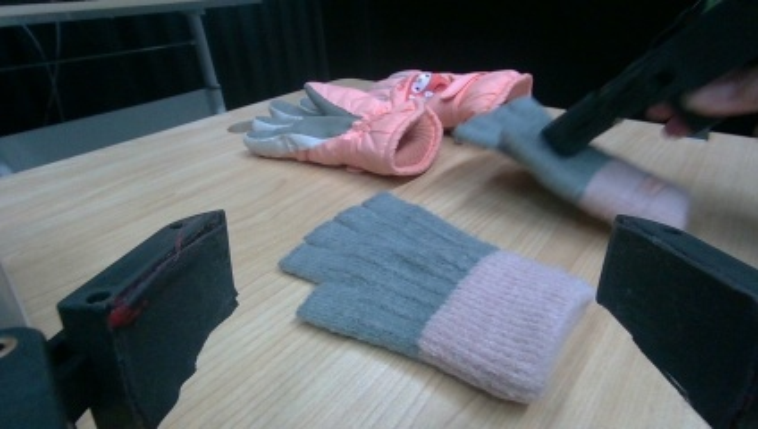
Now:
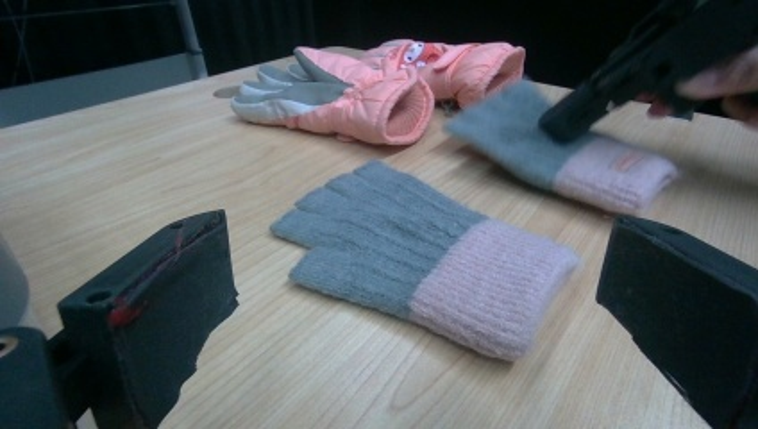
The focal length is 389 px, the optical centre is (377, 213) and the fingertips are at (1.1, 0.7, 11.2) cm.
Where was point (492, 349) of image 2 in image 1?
[504, 391]
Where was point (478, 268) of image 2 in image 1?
[488, 304]
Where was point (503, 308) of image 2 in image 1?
[515, 346]
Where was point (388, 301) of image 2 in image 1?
[397, 339]
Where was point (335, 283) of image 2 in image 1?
[342, 320]
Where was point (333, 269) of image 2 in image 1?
[341, 305]
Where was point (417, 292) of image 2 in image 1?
[425, 329]
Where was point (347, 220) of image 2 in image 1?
[355, 254]
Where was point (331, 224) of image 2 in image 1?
[340, 258]
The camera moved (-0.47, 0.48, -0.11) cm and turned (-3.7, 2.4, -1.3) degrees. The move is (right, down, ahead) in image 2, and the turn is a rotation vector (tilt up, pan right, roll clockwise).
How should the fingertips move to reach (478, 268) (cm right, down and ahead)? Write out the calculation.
In image 1: (488, 304)
Lens distortion: small
With the camera's turn undone = (488, 304) rotated by (3.7, -2.4, 1.3) degrees = (468, 279)
Disparity in y = 279 − 268 = 11 px
Pixels from centre = 279 − 213 = 66 px
Depth = (focal length × move down − pixels from centre × move ahead) ÷ disparity = (389 × 0.48 − 66 × (-0.11)) ÷ 11 = (186.72 − (-7.26)) ÷ 11 = 193.98 ÷ 11 = 17.6 cm
Right of the camera = (x − centre x) × depth ÷ focal length = (478 − 377) × 17.6 ÷ 389 = 4.6 cm
Down from the camera = (y − centre y) × depth ÷ focal length = (268 − 213) × 17.6 ÷ 389 = 2.5 cm
From the fingertips = (right, down, depth) − fingertips = (4.6, 2.5, 17.6) − (1.1, 0.7, 11.2) = (3.5, 1.8, 6.4) cm
If I closed now, would that point be between the fingertips? no
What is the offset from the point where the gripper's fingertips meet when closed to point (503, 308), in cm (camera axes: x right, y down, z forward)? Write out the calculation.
In image 1: (515, 346)
Lens distortion: small
With the camera's turn undone = (515, 346) rotated by (3.7, -2.4, 1.3) degrees = (492, 320)
Disparity in y = 320 − 308 = 12 px
Pixels from centre = 320 − 213 = 107 px
Depth = (focal length × move down − pixels from centre × move ahead) ÷ disparity = (389 × 0.48 − 107 × (-0.11)) ÷ 12 = (186.72 − (-11.77)) ÷ 12 = 198.49 ÷ 12 = 16.5 cm
Right of the camera = (x − centre x) × depth ÷ focal length = (503 − 377) × 16.5 ÷ 389 = 5.3 cm
Down from the camera = (y − centre y) × depth ÷ focal length = (308 − 213) × 16.5 ÷ 389 = 4.0 cm
From the fingertips = (right, down, depth) − fingertips = (5.3, 4.0, 16.5) − (1.1, 0.7, 11.2) = (4.2, 3.3, 5.3) cm
If I closed now, would that point be between the fingertips? no
